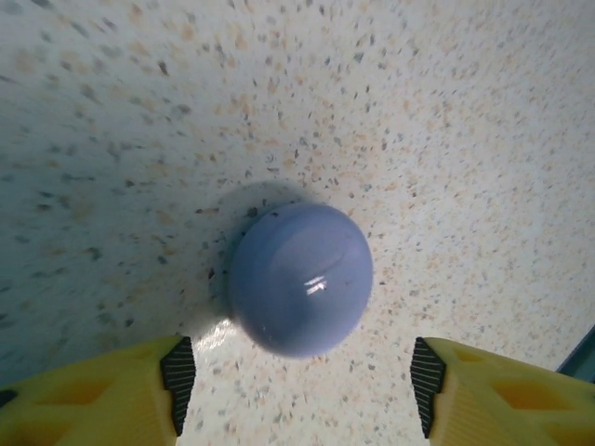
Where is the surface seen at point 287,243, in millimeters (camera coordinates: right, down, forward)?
(-3, 6, 104)

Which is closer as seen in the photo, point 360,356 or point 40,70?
point 40,70

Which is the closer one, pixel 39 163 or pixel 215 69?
pixel 39 163

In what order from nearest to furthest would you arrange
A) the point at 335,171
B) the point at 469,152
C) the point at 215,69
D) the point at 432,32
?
1. the point at 215,69
2. the point at 335,171
3. the point at 432,32
4. the point at 469,152

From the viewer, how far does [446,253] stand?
173 millimetres

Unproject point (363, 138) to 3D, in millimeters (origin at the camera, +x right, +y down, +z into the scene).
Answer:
(25, -32, 138)

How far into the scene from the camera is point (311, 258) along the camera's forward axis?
0.348 ft

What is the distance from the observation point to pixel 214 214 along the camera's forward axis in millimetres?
110

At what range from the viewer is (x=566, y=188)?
0.235 metres

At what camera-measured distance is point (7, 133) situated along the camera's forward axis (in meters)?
0.082

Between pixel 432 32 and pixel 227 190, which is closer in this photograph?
pixel 227 190

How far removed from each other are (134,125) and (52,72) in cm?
2.1

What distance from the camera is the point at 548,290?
235 mm

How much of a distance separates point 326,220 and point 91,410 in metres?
0.075

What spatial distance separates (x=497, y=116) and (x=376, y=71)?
8.6 centimetres

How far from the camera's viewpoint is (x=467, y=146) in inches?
6.84

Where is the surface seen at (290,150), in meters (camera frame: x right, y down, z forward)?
(-0.002, -0.024, 0.122)

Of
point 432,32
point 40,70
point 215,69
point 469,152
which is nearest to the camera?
point 40,70

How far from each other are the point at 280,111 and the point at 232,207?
0.035 m

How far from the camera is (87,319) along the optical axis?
3.70 inches

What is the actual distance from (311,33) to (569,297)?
0.845ft

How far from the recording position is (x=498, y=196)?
0.192 metres

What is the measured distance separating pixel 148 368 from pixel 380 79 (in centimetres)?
12.5
